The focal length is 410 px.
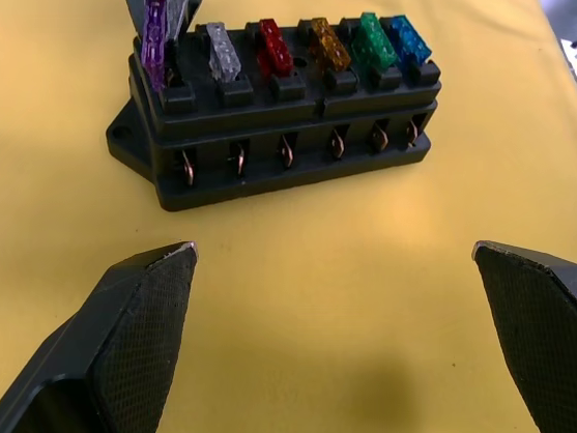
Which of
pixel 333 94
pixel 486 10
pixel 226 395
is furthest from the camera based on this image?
pixel 486 10

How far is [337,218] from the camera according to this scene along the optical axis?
13.5 cm

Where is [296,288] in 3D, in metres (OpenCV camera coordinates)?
(0.002, 0.020, 0.116)

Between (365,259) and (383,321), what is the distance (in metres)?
0.021

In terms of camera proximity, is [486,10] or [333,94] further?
[486,10]

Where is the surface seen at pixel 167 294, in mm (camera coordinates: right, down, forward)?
(-24, 15, 81)

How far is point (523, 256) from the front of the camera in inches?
3.26

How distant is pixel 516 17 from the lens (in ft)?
0.719

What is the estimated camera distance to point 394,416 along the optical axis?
102mm

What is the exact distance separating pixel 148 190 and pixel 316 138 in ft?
0.179

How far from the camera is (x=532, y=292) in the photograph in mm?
77

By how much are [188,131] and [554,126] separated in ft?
0.529

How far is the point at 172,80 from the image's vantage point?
111 mm

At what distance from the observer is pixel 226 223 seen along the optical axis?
0.126 meters

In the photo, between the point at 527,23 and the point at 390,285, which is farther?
the point at 527,23

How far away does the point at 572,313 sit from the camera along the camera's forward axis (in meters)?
0.066

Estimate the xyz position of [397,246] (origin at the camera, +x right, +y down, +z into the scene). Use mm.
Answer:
(35, 10, 132)

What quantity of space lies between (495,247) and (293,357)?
0.184 feet

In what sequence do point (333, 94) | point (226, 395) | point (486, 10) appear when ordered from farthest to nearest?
1. point (486, 10)
2. point (333, 94)
3. point (226, 395)

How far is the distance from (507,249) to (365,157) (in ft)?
0.204

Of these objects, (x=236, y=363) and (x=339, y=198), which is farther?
(x=339, y=198)

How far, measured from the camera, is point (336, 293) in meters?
0.117

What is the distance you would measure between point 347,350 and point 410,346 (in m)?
0.018
